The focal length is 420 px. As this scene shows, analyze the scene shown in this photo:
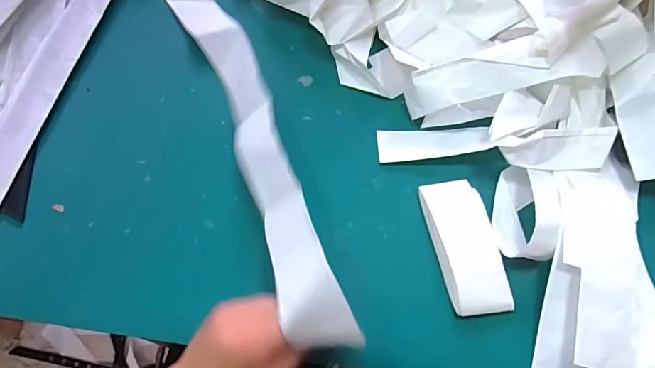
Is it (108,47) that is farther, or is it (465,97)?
(108,47)

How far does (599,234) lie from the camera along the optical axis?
355 millimetres

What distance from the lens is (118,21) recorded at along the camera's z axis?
1.525 feet

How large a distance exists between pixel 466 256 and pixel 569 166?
145mm

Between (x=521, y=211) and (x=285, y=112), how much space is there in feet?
0.80

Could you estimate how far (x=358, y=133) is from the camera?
16.63 inches

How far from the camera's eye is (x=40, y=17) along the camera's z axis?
450mm

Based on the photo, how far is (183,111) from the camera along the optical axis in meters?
0.43

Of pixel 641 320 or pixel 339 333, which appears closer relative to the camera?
pixel 339 333

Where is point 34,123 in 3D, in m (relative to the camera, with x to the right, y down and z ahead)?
(-0.278, -0.057, 0.400)

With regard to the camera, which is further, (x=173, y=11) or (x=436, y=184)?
(x=173, y=11)

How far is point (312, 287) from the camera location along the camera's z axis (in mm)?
271

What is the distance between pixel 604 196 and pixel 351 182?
232 millimetres

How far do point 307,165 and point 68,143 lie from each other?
228 millimetres

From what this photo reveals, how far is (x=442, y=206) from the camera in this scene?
37.6cm

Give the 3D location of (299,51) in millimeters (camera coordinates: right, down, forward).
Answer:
(-31, -147, 469)

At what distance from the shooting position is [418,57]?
446mm

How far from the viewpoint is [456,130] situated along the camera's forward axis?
0.42 m

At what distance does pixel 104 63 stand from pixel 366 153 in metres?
0.29

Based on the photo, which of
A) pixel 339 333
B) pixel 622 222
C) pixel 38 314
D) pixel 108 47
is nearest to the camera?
pixel 339 333

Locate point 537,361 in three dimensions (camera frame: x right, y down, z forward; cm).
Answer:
(16.6, 14.1, 33.3)

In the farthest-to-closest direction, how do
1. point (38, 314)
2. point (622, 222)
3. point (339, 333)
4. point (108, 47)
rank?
point (108, 47) → point (622, 222) → point (38, 314) → point (339, 333)
